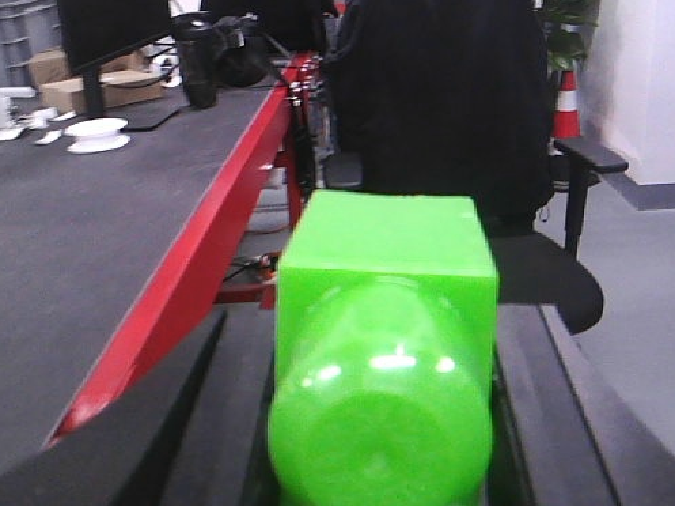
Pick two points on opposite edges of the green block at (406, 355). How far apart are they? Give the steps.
Real span ~ 3.0 cm
Edge pixels: (274, 351), (494, 358)
Apparent span = sqrt((494 - 274)**2 + (358 - 351)**2) = 220 px
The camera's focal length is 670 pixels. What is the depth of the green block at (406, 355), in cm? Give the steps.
Distance from the camera = focal length * real span / apparent span = 670 * 3.0 / 220 = 9.1 cm
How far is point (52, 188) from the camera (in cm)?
107.7
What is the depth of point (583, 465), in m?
0.08
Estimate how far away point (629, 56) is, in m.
2.71
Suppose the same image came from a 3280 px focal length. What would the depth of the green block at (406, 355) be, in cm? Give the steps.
Distance from the camera = focal length * real span / apparent span = 3280 * 3.0 / 220 = 44.7 cm
